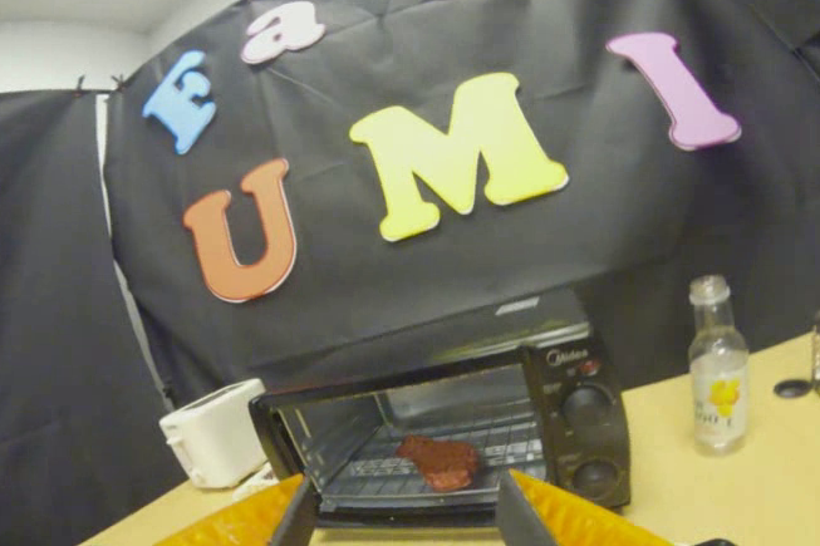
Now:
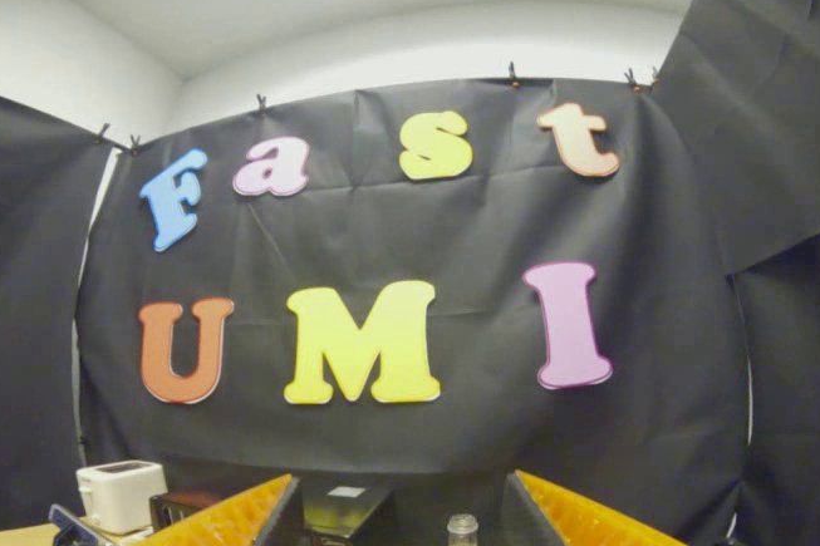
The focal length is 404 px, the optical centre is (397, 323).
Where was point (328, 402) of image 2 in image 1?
[437, 224]
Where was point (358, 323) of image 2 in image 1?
[442, 128]
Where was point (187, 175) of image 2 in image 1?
[188, 75]
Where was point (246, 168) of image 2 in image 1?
[252, 42]
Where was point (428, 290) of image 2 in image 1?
[509, 79]
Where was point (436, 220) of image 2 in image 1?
[484, 21]
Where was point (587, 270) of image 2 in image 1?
[666, 38]
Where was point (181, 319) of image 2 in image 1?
[232, 203]
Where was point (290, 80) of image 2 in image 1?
out of view
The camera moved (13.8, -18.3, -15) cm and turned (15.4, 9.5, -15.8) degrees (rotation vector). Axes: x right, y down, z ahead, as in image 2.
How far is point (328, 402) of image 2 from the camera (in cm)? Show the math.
Same point in image 1: (437, 224)
Lens distortion: too large to triangulate
Estimated depth ≈ 87.6 cm
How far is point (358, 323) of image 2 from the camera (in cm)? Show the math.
Same point in image 1: (442, 128)
Lens distortion: too large to triangulate
Estimated depth ≈ 91.7 cm
